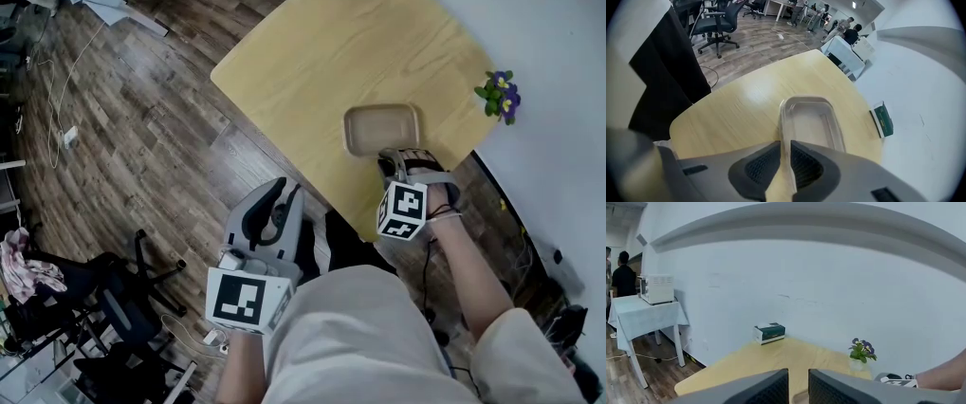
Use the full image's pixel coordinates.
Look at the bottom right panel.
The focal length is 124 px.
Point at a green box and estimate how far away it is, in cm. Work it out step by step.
Location: (769, 334)
Edges: (754, 335), (784, 329)
Size in the image = √((784 − 754)² + (335 − 329)²) = 31 px
Real size ≈ 16.6 cm
Distance = focal length × real size / size in the image = 124 × 16.6 / 31 = 66.4 cm
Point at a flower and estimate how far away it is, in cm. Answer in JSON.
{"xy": [863, 349], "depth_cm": 47.0}
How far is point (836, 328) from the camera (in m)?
0.67
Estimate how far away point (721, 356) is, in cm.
98.8
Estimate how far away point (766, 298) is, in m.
0.77
